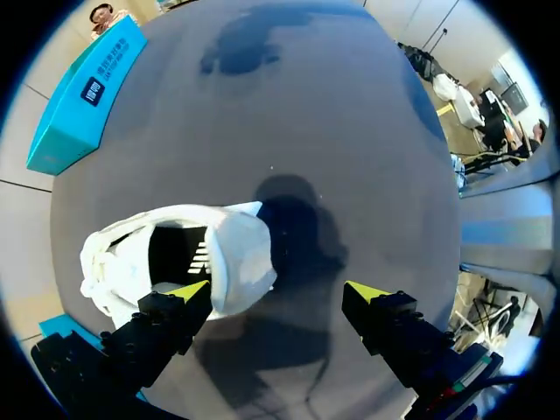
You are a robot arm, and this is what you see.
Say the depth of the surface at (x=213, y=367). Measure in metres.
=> 0.186 m.
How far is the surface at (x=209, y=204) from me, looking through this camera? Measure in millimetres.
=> 201 mm.
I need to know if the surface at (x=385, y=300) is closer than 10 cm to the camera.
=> Yep.
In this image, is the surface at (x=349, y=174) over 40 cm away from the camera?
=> Nope.
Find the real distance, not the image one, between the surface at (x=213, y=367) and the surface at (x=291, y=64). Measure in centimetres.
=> 46.6 cm.
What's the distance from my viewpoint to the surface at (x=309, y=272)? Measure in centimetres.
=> 19.5 cm.
